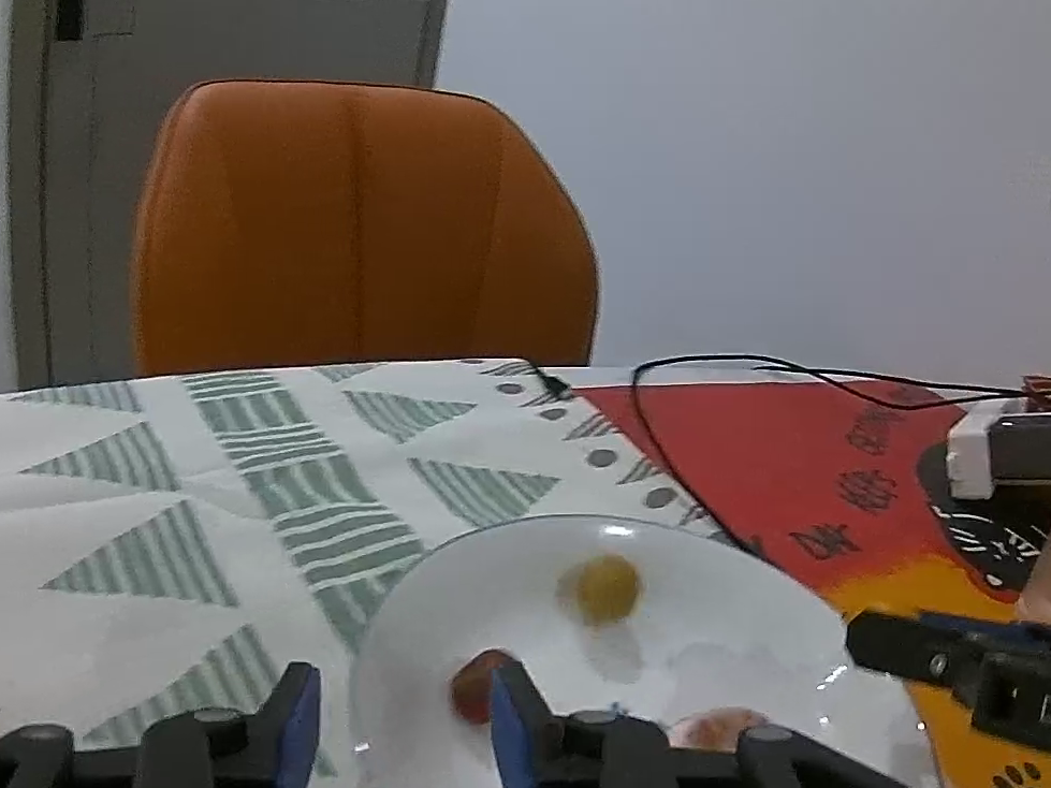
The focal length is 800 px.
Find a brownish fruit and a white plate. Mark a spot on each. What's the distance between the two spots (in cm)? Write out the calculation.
Brownish fruit: pixel (468, 712), depth ≈ 26.6 cm
White plate: pixel (718, 629), depth ≈ 31.2 cm
Offset across the image ≈ 11.0 cm
Depth offset = 31.2 - 26.6 = 4.6 cm
Straight-line distance = √(offset across the image² + depth offset²) = √(11.0² + 4.6²) = 11.9 cm
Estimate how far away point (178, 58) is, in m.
1.365
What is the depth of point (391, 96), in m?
0.754
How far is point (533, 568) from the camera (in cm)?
31.4
